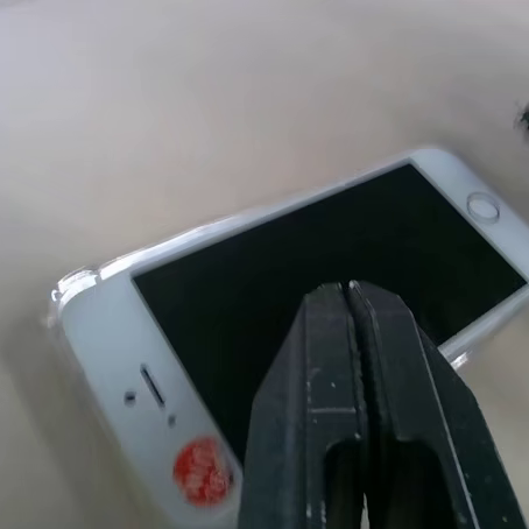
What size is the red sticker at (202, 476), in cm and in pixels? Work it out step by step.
True span ≈ 1.1 cm
Edge pixels: (190, 443), (213, 504)
Span in pixels = √((213 - 190)² + (504 - 443)²) = 65 px
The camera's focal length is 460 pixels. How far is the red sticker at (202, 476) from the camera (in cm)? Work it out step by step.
Depth = focal length × true span / span in pixels = 460 × 1.1 / 65 = 7.8 cm
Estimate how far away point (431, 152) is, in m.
0.15
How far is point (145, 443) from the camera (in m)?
0.08
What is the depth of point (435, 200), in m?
0.14
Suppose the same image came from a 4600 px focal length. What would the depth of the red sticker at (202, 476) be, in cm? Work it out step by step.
Depth = focal length × true span / span in pixels = 4600 × 1.1 / 65 = 77.8 cm
